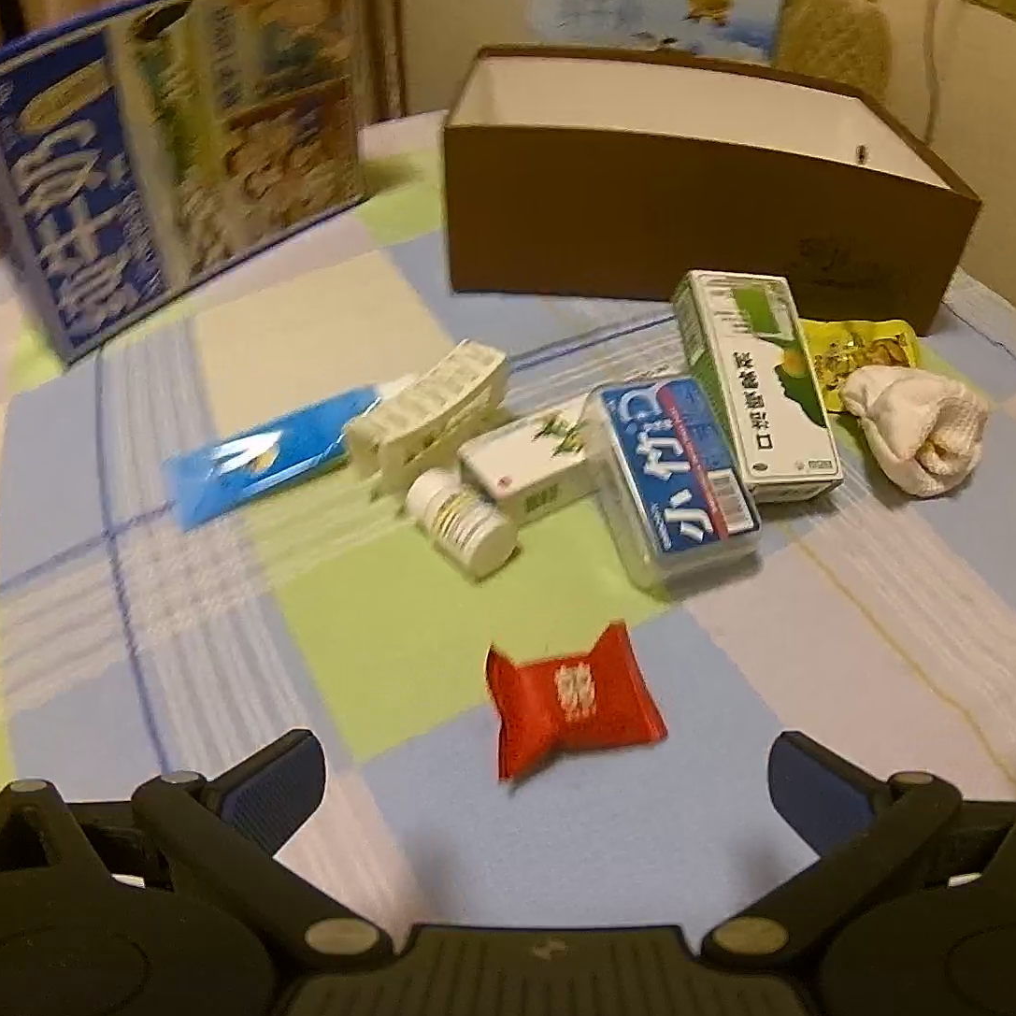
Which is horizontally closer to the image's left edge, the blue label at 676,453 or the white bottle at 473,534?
the white bottle

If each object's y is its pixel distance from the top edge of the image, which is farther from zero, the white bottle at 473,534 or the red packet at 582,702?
the red packet

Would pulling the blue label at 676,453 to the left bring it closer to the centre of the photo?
yes

